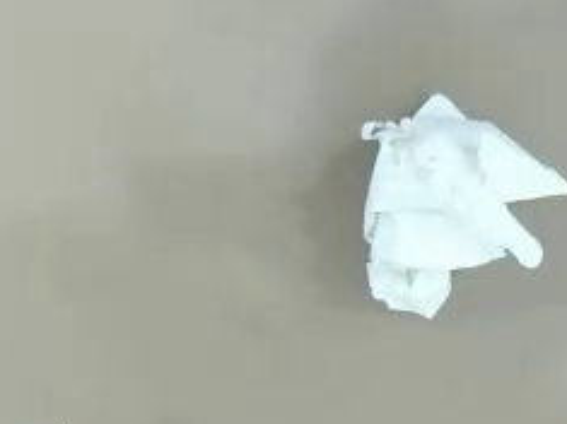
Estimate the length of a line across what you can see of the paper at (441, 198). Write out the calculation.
Physical size ≈ 5.4 cm
Endpoints: (365, 235), (531, 156)
Size in pixels = √((531 − 365)² + (235 − 156)²) = 184 px
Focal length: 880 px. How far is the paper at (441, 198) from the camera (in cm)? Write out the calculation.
Distance = focal length × physical size ÷ size in pixels = 880 × 5.4 ÷ 184 = 25.8 cm
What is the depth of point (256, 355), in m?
0.295
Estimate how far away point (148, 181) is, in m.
0.276
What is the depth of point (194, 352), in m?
0.295
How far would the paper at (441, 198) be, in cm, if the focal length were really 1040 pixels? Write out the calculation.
Distance = focal length × physical size ÷ size in pixels = 1040 × 5.4 ÷ 184 = 30.5 cm
